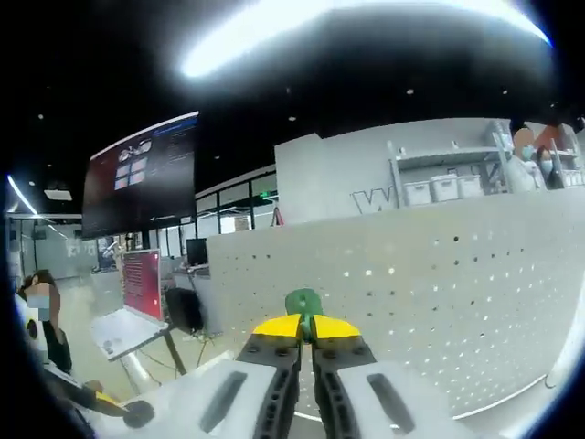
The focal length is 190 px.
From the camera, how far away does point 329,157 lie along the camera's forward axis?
2.757 metres

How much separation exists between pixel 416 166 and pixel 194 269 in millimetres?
3256

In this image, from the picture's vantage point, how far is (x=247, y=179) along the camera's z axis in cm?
404.1

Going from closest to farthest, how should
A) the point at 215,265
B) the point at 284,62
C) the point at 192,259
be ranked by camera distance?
the point at 215,265 → the point at 284,62 → the point at 192,259

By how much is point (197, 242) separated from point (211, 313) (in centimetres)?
108.4

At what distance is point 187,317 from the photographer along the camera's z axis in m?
1.908

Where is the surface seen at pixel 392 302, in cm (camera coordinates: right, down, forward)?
(9.8, 8.6, 18.6)

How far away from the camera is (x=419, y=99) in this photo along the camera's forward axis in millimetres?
1797

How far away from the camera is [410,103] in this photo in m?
1.918

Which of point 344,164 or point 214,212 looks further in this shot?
point 214,212

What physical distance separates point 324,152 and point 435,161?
5.306ft

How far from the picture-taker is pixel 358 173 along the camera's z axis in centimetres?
257.1

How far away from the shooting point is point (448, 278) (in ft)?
0.524

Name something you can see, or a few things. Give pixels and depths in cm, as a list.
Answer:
- green hook (303, 303): 12.7 cm

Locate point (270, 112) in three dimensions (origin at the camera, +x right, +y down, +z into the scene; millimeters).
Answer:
(-444, -1479, 2206)

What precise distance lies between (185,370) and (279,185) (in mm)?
2706

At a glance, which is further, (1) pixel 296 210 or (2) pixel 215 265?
(1) pixel 296 210

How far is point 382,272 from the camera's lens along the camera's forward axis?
0.633ft
